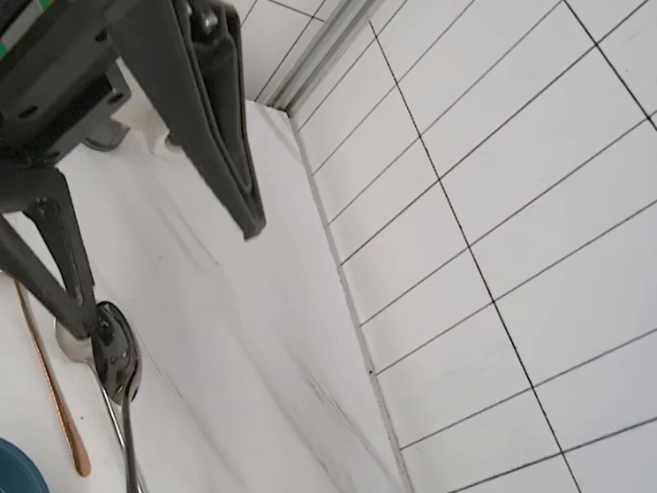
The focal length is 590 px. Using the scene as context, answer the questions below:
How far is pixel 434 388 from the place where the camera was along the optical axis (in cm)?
62.9

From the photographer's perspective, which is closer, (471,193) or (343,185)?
(471,193)

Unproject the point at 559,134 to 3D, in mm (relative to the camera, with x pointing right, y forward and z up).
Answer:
(180, 590, 84)

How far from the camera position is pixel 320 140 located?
2.707ft

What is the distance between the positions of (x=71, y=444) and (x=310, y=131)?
55.2cm

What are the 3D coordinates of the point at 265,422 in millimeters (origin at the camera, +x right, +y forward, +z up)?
(-58, 527, -147)

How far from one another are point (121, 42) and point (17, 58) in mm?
40

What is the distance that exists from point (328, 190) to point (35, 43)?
629 millimetres

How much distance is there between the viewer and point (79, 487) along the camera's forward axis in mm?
382

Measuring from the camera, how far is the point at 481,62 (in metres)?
0.66

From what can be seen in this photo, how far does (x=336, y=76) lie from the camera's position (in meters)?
0.83

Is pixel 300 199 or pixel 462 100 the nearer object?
pixel 462 100

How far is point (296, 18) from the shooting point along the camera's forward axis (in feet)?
2.61

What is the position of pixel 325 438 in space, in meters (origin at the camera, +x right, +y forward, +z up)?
(-0.007, 0.563, -0.167)

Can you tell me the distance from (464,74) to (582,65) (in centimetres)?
11.6

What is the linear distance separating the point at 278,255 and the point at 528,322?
0.24 metres

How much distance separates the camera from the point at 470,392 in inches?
23.71

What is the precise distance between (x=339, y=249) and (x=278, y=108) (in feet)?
0.77

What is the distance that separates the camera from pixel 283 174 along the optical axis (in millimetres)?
761

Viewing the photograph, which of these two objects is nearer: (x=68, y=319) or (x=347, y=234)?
(x=68, y=319)

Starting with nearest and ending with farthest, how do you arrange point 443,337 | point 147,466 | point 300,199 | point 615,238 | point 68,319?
point 68,319 → point 147,466 → point 615,238 → point 443,337 → point 300,199

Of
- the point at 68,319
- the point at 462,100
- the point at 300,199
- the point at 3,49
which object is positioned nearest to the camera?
the point at 3,49

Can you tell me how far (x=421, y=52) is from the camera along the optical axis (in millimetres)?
725
